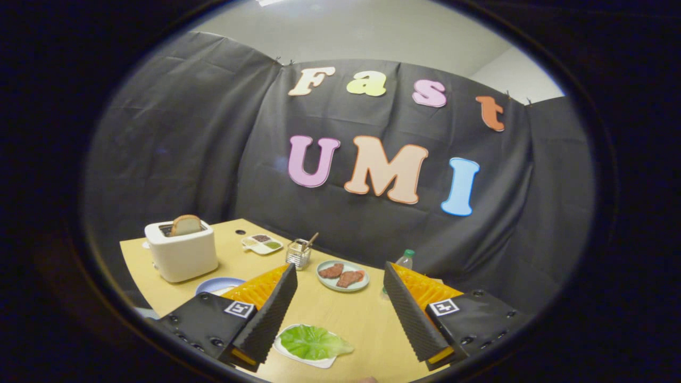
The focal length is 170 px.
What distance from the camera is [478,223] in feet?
2.082

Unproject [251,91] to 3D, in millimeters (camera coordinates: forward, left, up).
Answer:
(869, 654, 858)

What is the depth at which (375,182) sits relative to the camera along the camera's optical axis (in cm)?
79.5

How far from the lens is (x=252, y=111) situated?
0.948 metres

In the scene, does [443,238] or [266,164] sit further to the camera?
[266,164]

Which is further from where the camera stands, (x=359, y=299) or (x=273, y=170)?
(x=273, y=170)

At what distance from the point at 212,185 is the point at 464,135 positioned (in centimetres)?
145.7

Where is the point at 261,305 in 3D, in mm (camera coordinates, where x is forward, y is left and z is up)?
(71, 47, -68)

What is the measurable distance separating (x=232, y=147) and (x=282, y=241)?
29.81 inches

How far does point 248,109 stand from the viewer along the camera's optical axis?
914mm

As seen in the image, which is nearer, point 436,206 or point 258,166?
point 436,206

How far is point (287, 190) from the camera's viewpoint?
94.2 centimetres

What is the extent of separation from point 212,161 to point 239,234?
0.546m

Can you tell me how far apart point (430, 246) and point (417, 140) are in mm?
574

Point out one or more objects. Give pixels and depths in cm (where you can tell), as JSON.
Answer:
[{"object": "small white tray", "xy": [320, 363]}, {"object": "wire holder", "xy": [298, 254]}, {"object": "green lettuce leaf", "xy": [313, 342]}, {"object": "white toaster", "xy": [182, 251]}, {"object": "green-capped bottle", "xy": [404, 260], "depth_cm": 47.5}, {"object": "pale green plate", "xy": [322, 277], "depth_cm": 58.0}]

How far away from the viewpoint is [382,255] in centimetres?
80.6

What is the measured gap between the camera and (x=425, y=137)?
72.4cm

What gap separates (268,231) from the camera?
891 millimetres
